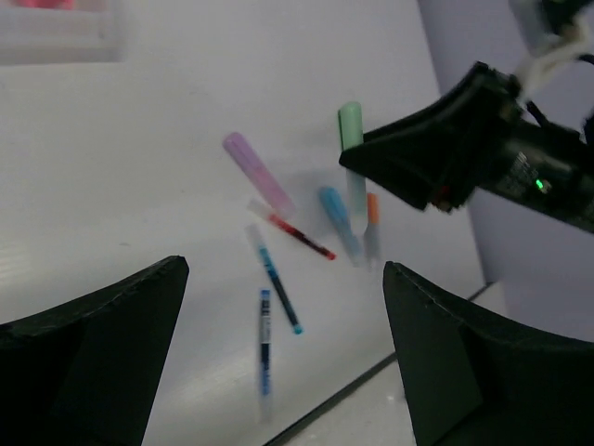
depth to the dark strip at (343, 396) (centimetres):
46.2
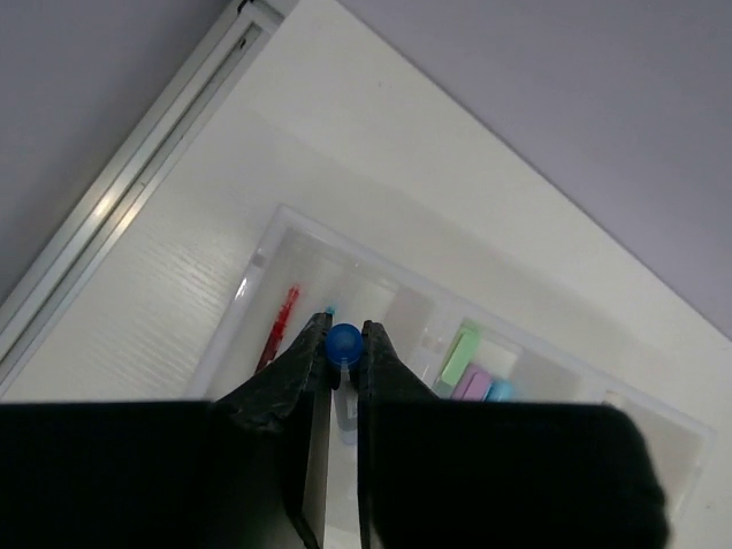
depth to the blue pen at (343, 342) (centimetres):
11.6
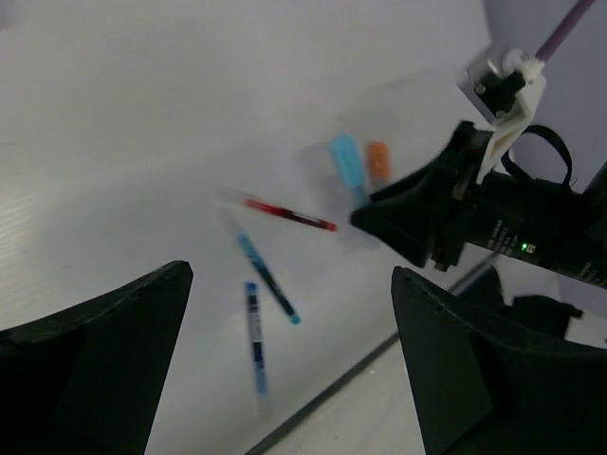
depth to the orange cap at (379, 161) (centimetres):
44.7
